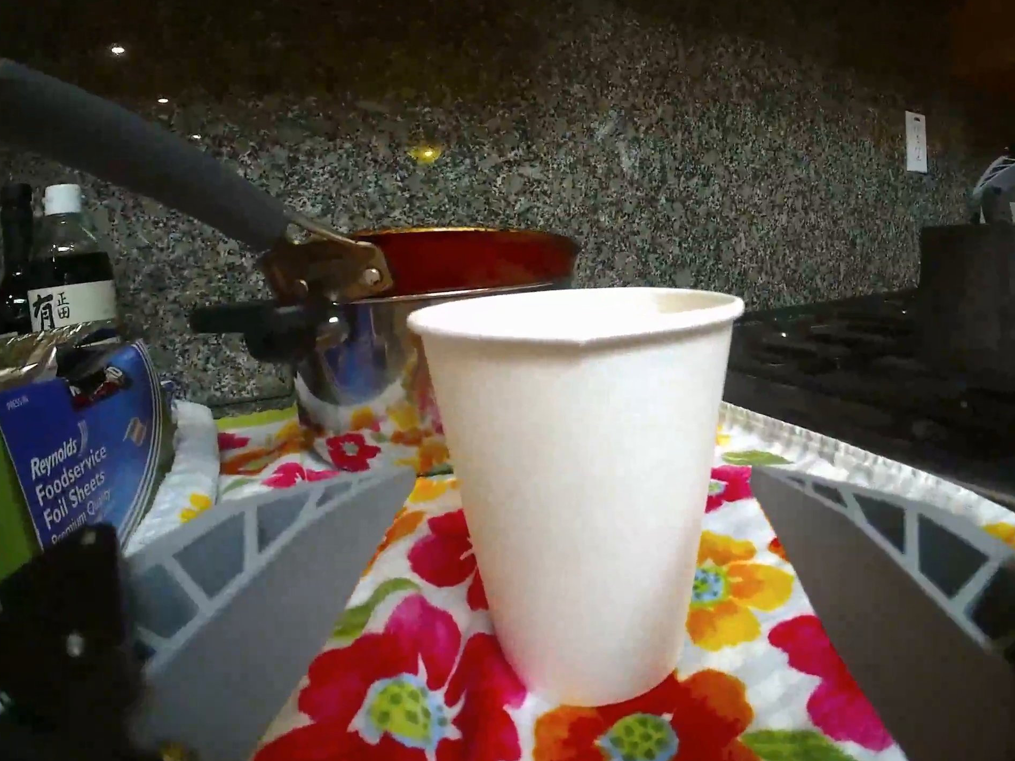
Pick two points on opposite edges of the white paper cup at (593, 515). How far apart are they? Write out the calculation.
True span ≈ 12.6 cm
Edges: (574, 290), (610, 703)
Span in the image = sqrt((610 - 574)^2 + (703 - 290)^2) = 415 px
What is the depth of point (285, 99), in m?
0.459
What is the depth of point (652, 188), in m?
0.656
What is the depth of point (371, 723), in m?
0.119
